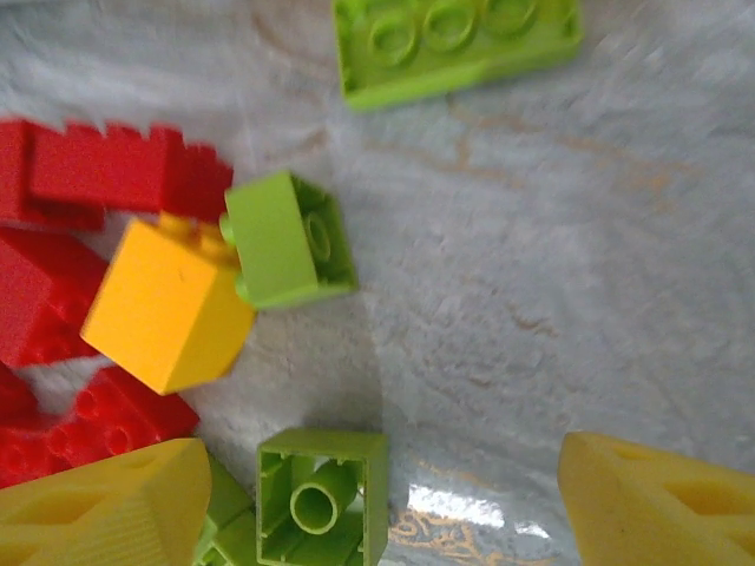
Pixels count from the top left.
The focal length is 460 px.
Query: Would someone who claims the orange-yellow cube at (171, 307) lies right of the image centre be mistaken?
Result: Yes
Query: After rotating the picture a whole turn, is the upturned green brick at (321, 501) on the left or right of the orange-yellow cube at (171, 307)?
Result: Right
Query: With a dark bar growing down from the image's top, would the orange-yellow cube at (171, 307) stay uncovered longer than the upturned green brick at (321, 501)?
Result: No
